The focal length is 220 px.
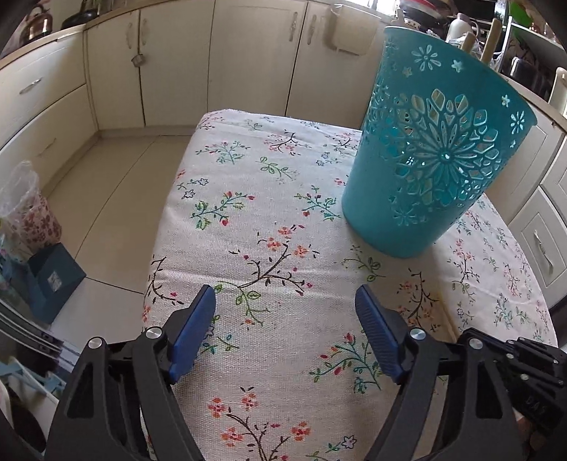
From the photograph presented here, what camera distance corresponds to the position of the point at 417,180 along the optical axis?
0.11m

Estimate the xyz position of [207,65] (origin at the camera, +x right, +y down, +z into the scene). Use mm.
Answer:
(-324, -703, 726)

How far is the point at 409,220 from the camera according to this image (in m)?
0.14

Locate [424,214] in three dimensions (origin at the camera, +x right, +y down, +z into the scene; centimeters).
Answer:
(9.3, -1.0, 12.7)

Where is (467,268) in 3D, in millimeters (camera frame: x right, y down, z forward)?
(195, 40, 176)

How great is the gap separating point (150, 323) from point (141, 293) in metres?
0.52

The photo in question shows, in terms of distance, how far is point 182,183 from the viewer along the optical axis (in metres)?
0.18

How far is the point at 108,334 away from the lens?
1.332 feet

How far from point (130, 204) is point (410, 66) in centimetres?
87.5

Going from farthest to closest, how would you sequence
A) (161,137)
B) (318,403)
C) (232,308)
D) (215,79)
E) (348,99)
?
1. (161,137)
2. (348,99)
3. (215,79)
4. (232,308)
5. (318,403)

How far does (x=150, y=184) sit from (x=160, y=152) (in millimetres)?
243

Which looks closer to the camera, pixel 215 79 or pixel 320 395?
pixel 320 395

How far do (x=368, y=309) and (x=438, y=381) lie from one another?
0.10 m

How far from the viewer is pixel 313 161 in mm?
236

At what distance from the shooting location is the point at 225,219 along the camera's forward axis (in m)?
0.16

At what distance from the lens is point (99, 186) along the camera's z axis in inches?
28.02

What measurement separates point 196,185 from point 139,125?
3.716 feet

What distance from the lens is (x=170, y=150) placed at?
919 millimetres

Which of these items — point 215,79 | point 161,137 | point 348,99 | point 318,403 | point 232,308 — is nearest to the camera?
point 318,403

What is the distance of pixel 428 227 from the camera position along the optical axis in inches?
5.32

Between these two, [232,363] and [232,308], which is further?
[232,308]

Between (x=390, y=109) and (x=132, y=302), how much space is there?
2.157 feet

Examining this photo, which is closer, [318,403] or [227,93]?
[318,403]
